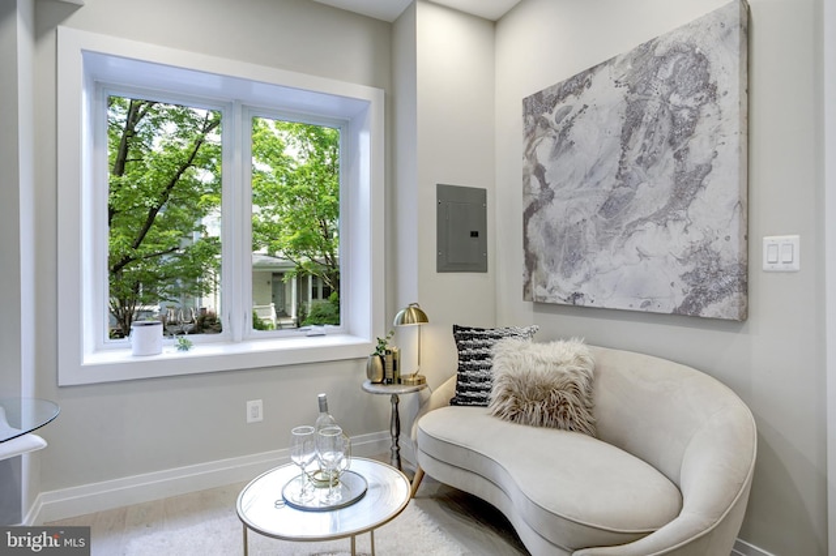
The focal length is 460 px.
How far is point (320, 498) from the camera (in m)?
1.561
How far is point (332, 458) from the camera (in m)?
1.595
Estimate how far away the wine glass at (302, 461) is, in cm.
159.9
